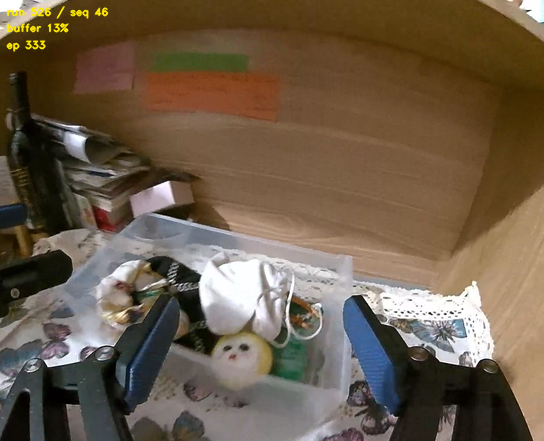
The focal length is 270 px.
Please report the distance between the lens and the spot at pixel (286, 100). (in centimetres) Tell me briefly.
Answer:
Roughly 33.3 centimetres.
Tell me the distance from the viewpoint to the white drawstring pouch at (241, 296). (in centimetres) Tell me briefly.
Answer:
Maybe 22.1 centimetres.
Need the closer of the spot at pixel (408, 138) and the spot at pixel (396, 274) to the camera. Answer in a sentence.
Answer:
I'd say the spot at pixel (408, 138).
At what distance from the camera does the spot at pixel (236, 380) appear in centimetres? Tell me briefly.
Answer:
About 16.7 centimetres from the camera.
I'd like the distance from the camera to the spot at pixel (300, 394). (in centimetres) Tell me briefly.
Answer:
15.3 centimetres from the camera.
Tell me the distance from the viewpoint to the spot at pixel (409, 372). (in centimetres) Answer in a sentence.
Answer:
I'd estimate 6.5 centimetres.
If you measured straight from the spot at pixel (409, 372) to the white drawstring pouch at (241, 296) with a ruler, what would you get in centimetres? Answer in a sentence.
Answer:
I get 17.2 centimetres.
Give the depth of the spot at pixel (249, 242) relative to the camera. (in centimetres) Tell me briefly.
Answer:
Approximately 29.6 centimetres.
